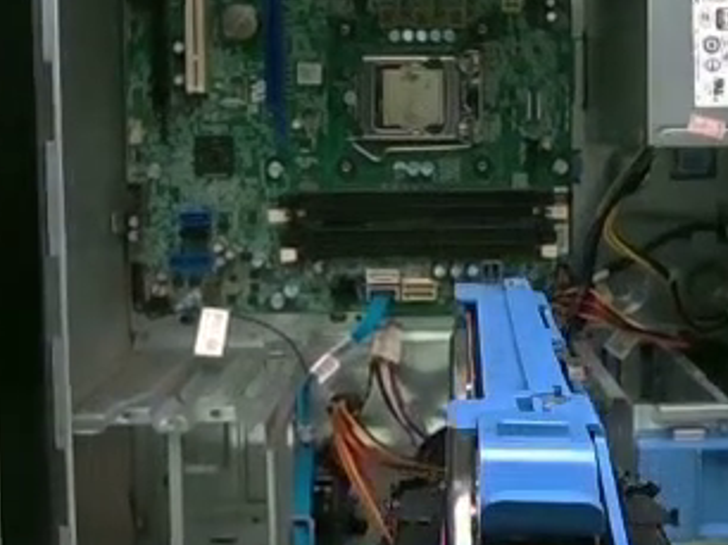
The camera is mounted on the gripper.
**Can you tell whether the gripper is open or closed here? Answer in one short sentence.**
No, the gripper's jaws can't be made out clearly enough to tell.

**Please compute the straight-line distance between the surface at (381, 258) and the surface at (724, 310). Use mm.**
194 millimeters.

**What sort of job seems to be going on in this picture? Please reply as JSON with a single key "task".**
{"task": "taking apart or servicing a desktop computer"}

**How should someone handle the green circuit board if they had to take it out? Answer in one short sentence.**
Unplug its cables first and hold it by the edges, without touching the exposed processor or the socket.

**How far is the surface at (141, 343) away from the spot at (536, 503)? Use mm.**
439 millimeters.

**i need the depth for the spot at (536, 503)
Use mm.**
129 millimeters.

